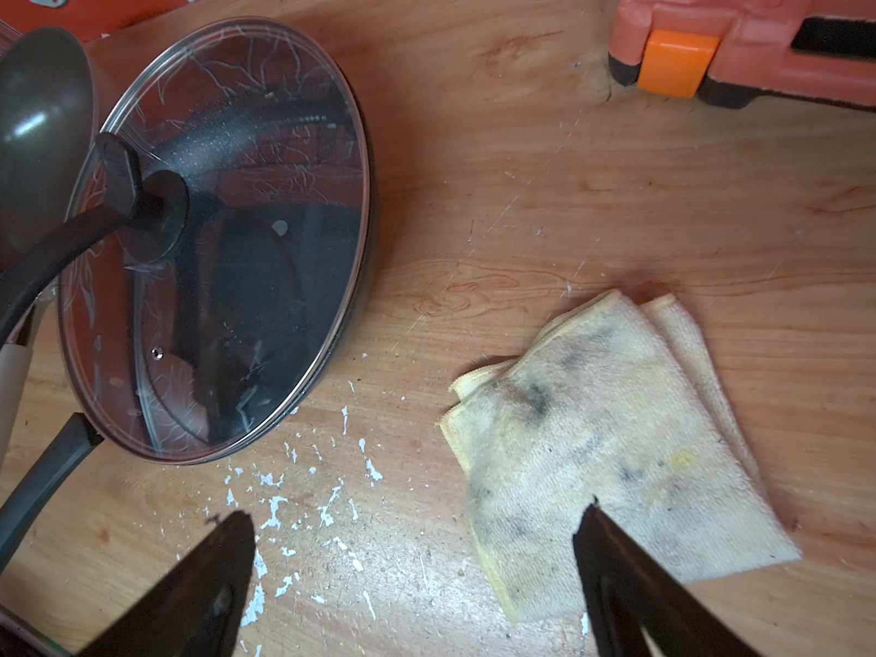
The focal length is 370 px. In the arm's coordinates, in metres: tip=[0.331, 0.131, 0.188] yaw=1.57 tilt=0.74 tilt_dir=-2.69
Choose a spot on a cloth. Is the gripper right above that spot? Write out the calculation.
Cloth: pixel (601, 455)
Going straight down, the gripper lands at: (507, 449)
Error right in the picture: about 0.054 m
Error up in the picture: about -0.001 m
Picture right, in the arm's axes = (cos(yaw), sin(yaw)) = (cos(1.57), sin(1.57)) = (0.001, 1.000)
Picture up, in the arm's axes = (-sin(yaw), cos(yaw)) = (-1.000, 0.001)
Move = error right * picture right + error up * picture up = 0.054 * (0.001, 1.000) + (-0.001) * (-1.000, 0.001) = (0.001, 0.054) m
New position = tip + move = (0.331, 0.131) + (0.001, 0.054) = (0.332, 0.185) m
Length of the move = sqrt(0.001^2 + 0.054^2) = 0.054 m
Lined up (within 0.02 m)? 0.054 >= 0.02, so no
